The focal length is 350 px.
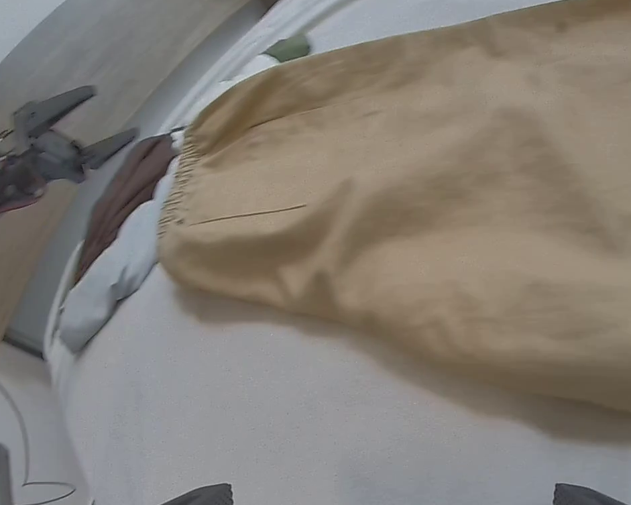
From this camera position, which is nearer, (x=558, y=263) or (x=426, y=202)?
(x=558, y=263)

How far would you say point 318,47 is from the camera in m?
0.487

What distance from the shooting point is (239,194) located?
24.6 centimetres

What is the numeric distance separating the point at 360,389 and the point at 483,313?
0.066 m

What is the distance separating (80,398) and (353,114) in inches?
17.67

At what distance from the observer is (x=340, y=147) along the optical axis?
0.234 metres

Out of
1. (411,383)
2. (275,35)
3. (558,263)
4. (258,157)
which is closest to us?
(558,263)

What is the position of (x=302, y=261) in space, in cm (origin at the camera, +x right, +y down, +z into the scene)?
(-0.7, 0.5, 17.7)

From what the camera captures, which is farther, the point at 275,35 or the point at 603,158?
the point at 275,35

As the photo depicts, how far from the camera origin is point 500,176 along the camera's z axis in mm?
133

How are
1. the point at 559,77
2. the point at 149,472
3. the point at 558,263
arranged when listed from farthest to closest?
the point at 149,472 → the point at 559,77 → the point at 558,263

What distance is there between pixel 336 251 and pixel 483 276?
0.215 ft

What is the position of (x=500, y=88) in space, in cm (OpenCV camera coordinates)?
(10.0, -9.8, 17.4)

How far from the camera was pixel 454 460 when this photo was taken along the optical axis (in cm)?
10.0

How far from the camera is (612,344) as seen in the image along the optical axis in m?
0.076

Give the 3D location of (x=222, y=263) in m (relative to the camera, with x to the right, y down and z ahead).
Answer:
(-0.060, 0.006, 0.227)

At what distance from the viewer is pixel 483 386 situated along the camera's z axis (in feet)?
0.356

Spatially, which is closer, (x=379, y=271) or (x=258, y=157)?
(x=379, y=271)

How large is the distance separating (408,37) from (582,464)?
287mm

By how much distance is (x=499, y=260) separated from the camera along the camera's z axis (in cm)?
11.6

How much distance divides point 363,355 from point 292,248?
0.216 ft

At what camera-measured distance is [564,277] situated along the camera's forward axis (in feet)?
0.324
